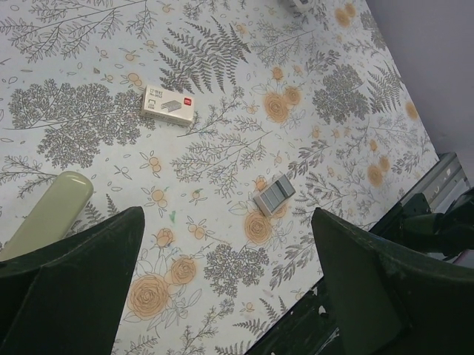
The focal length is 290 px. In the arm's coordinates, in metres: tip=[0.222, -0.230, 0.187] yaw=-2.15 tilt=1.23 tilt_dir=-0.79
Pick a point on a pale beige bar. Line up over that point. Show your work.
Pale beige bar: at (46, 213)
Spot straight below the gripper: (144, 239)
Error right in the picture ≈ -0.086 m
Error up in the picture ≈ 0.011 m
Picture right, in the arm's axes = (cos(yaw), sin(yaw)) = (cos(-2.15), sin(-2.15)) = (-0.547, -0.837)
Picture up, in the arm's axes = (-sin(yaw), cos(yaw)) = (0.837, -0.547)
Move = error right × picture right + error up × picture up = -0.086 × (-0.547, -0.837) + 0.011 × (0.837, -0.547) = (0.056, 0.066) m
Goal = tip + move = (0.222, -0.230) + (0.056, 0.066) = (0.278, -0.164) m
Length of the move = √(0.056² + 0.066²) = 0.087 m
Already lined up (within 0.02 m)? 0.087 ≥ 0.02, so no
